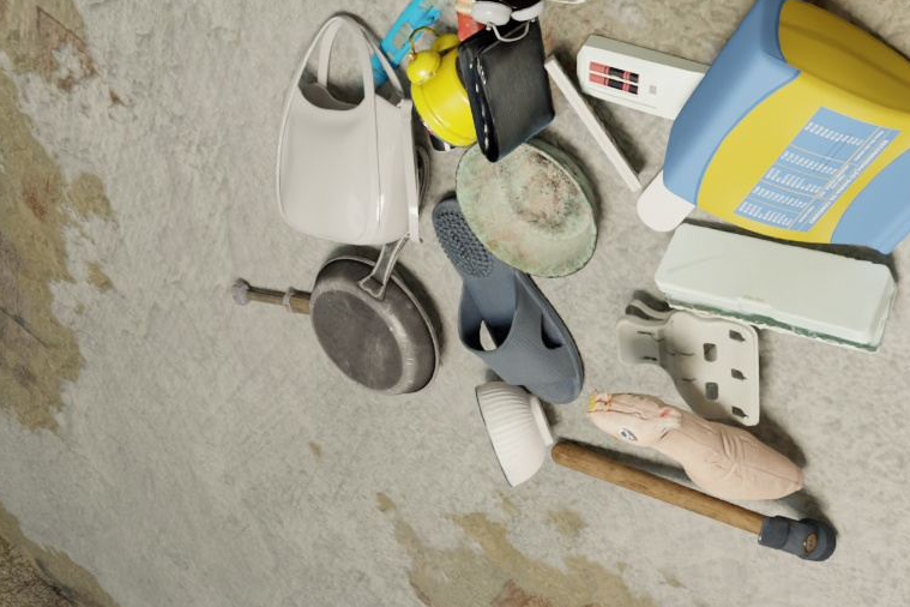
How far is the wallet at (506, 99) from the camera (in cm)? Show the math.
Edges: (480, 30), (512, 151)
Actual size ~ 11.0 cm
Size in pixels = sqrt((512 - 480)**2 + (151 - 30)**2) = 125 px
Focal length ~ 1100 px
Depth = focal length * actual size / size in pixels = 1100 * 11.0 / 125 = 96.8 cm
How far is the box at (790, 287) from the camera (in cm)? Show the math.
Edges: (659, 262), (890, 312)
Actual size ~ 20.2 cm
Size in pixels = sqrt((890 - 659)**2 + (312 - 262)**2) = 236 px
Depth = focal length * actual size / size in pixels = 1100 * 20.2 / 236 = 94.2 cm
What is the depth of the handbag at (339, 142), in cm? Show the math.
Edges: (348, 14), (348, 244)
Actual size ~ 23.0 cm
Size in pixels = 244 - 14 = 230 px
Depth = focal length * actual size / size in pixels = 1100 * 23.0 / 230 = 110.0 cm
